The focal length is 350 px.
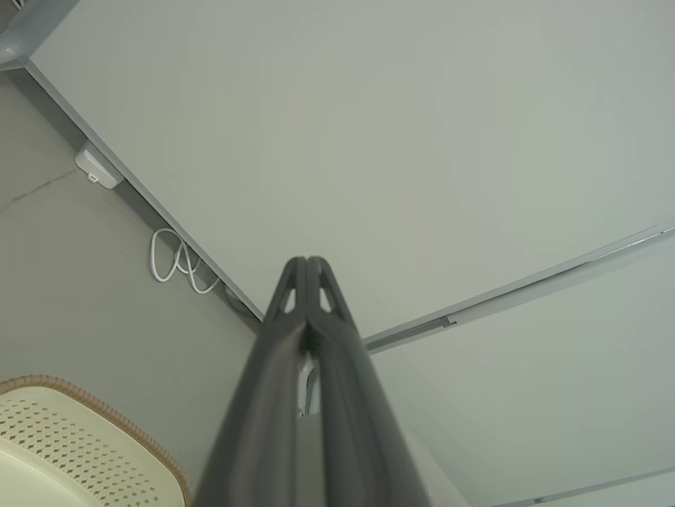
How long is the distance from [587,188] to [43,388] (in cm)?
94.4

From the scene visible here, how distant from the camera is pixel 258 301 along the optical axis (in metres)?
0.88

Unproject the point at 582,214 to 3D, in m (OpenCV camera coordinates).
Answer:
(0.523, -0.084, 0.750)

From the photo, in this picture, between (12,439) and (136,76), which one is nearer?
(12,439)

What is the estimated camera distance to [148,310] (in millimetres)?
679

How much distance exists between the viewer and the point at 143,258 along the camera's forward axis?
72.0 cm

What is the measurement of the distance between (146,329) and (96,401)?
0.995ft

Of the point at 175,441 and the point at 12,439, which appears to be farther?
the point at 175,441

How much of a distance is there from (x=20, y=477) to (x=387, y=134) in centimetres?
74.5

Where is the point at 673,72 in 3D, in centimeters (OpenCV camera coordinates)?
(58.9, -31.6, 59.3)

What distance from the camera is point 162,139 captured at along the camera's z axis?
65.0 centimetres

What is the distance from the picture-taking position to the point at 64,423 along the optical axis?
1.242 ft

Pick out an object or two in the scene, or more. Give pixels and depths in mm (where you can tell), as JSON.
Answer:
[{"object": "panel", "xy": [401, 141], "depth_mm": 660}, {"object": "basket", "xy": [50, 382], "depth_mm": 336}, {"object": "white cable", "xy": [161, 262]}]

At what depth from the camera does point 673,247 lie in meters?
0.79

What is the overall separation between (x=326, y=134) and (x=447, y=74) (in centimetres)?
23.4

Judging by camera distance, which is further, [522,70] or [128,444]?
[522,70]

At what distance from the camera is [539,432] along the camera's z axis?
1199 millimetres

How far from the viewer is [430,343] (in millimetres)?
971
